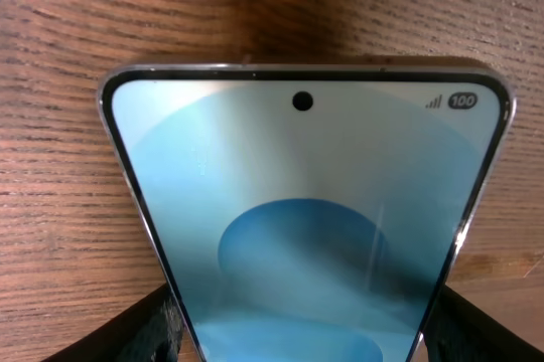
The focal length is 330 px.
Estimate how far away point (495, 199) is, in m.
0.119
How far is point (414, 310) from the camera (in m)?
0.087
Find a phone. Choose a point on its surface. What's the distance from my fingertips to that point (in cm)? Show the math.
Where the fingertips would meet: pixel (304, 297), depth ≈ 9.5 cm
Phone: pixel (308, 166), depth ≈ 6.1 cm
Forward = object depth - fingertip depth = 6.1 - 9.5 = -3.4 cm
Right of the fingertips ≈ 0.1 cm
Down from the fingertips ≈ -3.7 cm
Total distance = sqrt(forward^2 + right^2 + down^2) = sqrt((-3.4)^2 + 0.1^2 + (-3.7)^2) = 5.0 cm
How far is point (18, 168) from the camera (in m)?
0.066
